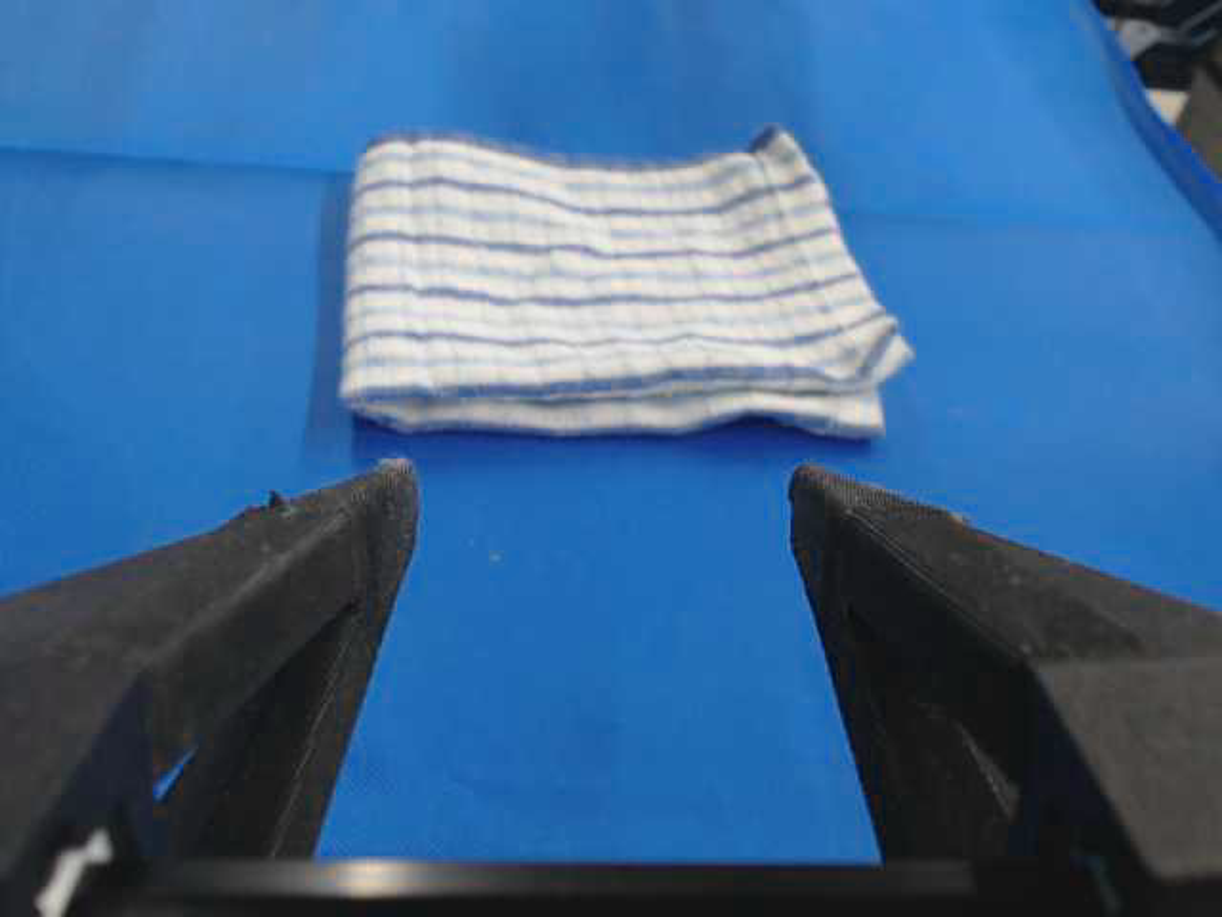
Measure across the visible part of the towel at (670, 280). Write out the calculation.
Physical size ≈ 18.2 cm
Endpoints: (345, 276), (865, 283)
Size in the image = √((865 - 345)² + (283 - 276)²) = 520 px
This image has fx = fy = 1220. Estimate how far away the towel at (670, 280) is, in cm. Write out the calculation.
Depth = focal length · physical size / size in the image = 1220 · 18.2 / 520 = 42.7 cm
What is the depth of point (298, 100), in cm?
50.8
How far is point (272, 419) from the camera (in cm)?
37.8
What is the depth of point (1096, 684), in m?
0.090
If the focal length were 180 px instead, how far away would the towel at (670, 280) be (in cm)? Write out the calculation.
Depth = focal length · physical size / size in the image = 180 · 18.2 / 520 = 6.3 cm
